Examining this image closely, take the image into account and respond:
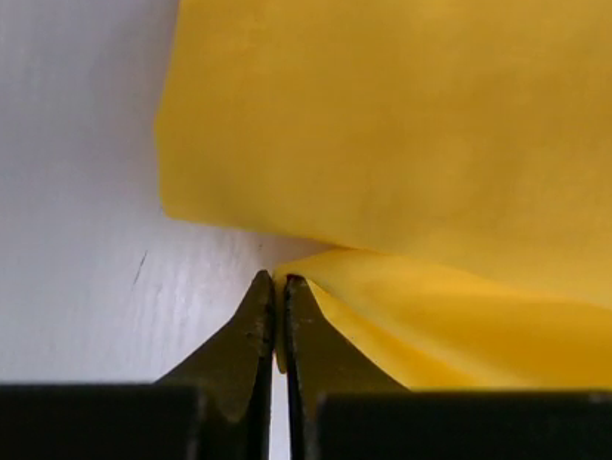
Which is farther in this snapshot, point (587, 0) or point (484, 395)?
point (587, 0)

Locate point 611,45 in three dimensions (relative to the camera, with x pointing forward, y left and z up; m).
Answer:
(0.154, -0.081, 0.049)

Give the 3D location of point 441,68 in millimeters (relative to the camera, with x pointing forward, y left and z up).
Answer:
(152, -36, 43)

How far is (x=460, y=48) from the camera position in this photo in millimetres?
151

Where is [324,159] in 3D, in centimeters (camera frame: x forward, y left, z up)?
(15.8, -0.5, 2.0)

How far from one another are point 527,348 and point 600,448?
0.148 metres

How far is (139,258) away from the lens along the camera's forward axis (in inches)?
6.67

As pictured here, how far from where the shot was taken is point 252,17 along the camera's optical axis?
147 millimetres

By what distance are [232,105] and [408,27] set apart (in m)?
0.050

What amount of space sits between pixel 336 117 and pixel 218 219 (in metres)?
0.045

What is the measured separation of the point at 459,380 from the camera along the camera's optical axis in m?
0.172

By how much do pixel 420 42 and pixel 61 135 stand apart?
0.326 feet

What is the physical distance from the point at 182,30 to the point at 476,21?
0.077 m

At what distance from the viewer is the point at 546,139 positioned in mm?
158

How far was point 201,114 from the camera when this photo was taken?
0.153m

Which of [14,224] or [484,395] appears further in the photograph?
[14,224]

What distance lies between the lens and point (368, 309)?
0.167 m

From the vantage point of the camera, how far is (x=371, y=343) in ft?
0.558

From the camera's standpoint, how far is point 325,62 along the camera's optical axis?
5.94 inches
